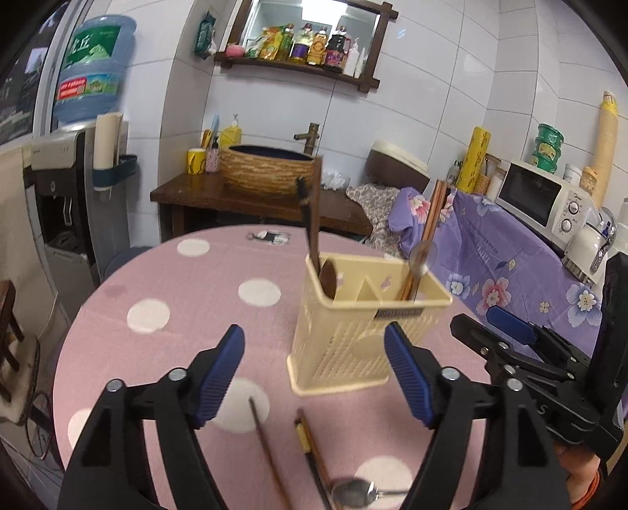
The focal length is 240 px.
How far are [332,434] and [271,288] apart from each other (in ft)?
0.856

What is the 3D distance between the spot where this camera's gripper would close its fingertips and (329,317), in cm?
5.3

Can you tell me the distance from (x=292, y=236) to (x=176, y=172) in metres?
0.658

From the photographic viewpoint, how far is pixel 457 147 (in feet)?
3.571

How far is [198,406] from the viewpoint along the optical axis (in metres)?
0.063

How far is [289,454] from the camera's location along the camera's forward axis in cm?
19.0

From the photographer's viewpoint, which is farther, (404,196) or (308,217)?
(404,196)

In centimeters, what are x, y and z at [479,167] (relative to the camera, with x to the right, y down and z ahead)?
(82.6, -48.0, 93.2)

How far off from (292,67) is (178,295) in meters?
1.049

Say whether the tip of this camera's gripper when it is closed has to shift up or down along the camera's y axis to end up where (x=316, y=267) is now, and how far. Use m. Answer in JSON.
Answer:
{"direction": "up", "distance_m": 0.031}

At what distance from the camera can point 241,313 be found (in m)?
0.348

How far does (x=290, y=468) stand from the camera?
6.91 inches

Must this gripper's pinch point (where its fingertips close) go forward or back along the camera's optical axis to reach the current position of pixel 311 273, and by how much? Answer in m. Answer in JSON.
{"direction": "forward", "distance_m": 0.071}

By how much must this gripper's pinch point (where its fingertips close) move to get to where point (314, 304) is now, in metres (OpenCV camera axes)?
(0.000, -0.002, 0.061)

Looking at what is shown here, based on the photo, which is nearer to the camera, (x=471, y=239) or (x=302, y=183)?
(x=302, y=183)

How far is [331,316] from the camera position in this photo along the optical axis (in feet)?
0.593

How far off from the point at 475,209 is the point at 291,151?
875 mm

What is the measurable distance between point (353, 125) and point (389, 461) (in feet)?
4.044

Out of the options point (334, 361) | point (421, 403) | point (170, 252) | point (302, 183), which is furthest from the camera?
point (170, 252)

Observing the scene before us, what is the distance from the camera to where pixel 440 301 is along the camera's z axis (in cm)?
20.7

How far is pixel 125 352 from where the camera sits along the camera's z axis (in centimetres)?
22.4

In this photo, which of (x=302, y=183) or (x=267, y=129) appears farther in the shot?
(x=267, y=129)

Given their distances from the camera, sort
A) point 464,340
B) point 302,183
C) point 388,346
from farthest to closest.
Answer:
point 302,183 → point 464,340 → point 388,346

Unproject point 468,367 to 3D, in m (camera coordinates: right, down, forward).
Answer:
(0.275, 0.186, 0.335)

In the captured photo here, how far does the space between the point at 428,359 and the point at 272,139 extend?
1.179 meters

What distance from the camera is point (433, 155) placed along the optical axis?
1121 millimetres

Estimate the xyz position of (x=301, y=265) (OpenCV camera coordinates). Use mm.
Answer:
(-28, 4, 498)
